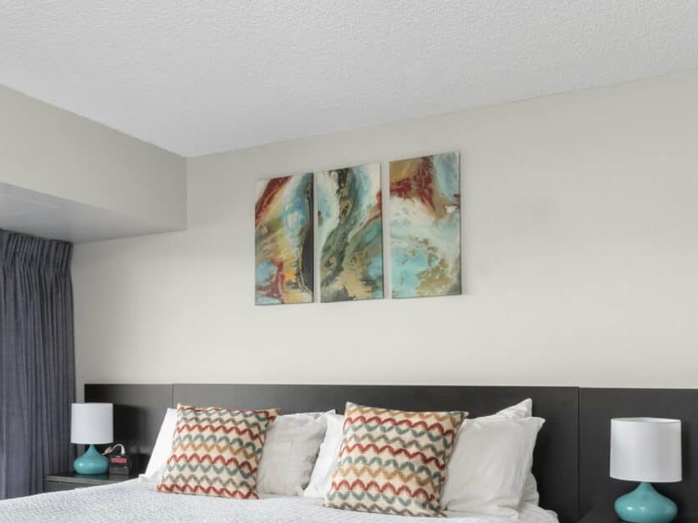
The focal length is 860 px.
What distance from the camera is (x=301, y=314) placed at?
167 inches

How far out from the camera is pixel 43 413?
4375mm

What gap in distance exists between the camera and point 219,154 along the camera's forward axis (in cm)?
454

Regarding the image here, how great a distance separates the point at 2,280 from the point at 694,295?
3.15m

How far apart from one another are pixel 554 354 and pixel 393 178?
3.47 feet

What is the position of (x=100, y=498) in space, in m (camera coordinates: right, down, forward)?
(-0.99, 0.94, 3.22)

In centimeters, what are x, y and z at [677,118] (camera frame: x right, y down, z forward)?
(122, -52, 370)

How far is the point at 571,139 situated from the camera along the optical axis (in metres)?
3.85

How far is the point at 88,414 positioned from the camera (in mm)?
4270

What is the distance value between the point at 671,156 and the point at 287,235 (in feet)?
5.42

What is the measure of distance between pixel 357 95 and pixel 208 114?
67 centimetres

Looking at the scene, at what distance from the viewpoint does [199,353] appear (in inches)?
175

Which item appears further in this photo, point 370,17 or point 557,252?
point 557,252

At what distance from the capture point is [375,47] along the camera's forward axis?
10.6ft

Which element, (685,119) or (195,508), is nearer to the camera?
(195,508)

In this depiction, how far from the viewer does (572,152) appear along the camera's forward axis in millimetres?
3843

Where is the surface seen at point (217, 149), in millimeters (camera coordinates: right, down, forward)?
(-696, -570, 4492)

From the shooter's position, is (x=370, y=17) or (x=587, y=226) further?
(x=587, y=226)

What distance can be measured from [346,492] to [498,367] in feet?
3.28

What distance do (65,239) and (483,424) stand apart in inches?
101

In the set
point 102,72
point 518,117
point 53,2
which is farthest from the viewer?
point 518,117

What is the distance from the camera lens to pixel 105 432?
4.26 meters

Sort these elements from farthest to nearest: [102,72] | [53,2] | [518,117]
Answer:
[518,117], [102,72], [53,2]
